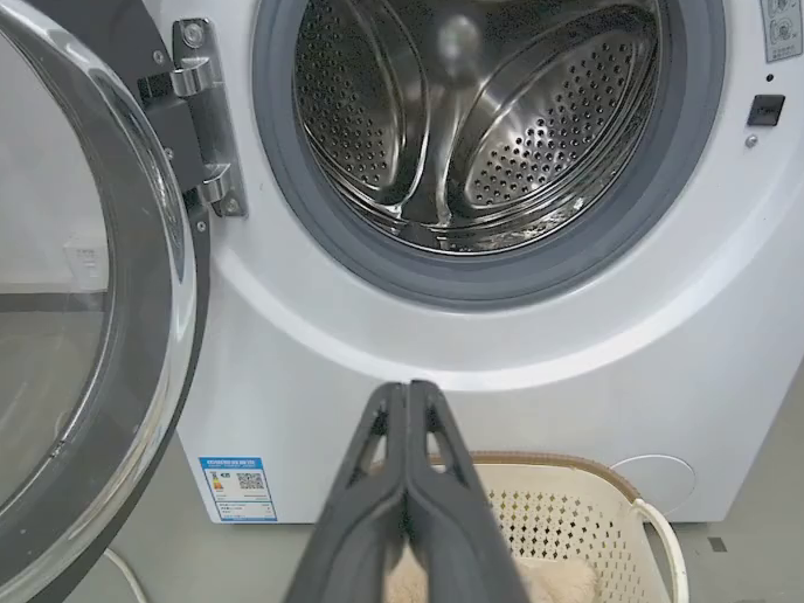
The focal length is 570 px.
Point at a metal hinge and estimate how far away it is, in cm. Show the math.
Position in the image: (185, 101)
Edges: (173, 42), (204, 203)
Size in the image = √((204 − 173)² + (203 − 42)²) = 164 px
Actual size ≈ 11.2 cm
Depth = focal length × actual size / size in the image = 570 × 11.2 / 164 = 38.9 cm
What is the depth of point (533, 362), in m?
0.547
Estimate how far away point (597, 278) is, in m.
0.498
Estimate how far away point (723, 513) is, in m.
0.659
